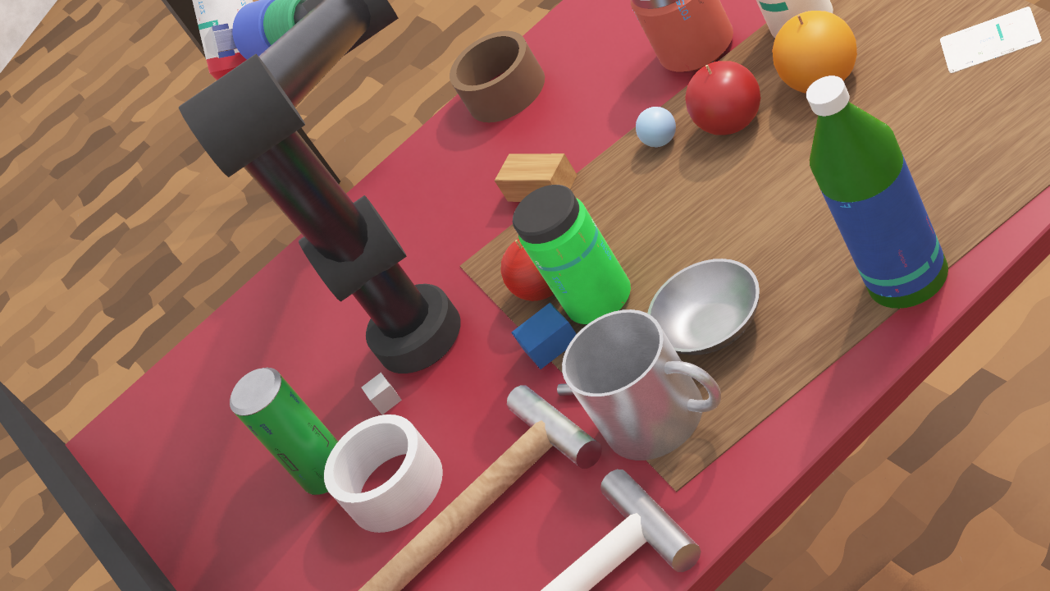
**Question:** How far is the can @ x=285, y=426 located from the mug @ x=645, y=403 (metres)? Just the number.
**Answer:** 0.34

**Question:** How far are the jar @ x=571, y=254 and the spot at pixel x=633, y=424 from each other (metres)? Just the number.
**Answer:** 0.18

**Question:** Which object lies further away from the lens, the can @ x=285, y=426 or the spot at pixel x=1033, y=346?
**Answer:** spot at pixel x=1033, y=346

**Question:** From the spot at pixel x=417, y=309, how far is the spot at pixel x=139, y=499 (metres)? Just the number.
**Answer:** 0.35

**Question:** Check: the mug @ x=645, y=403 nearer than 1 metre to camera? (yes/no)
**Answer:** no

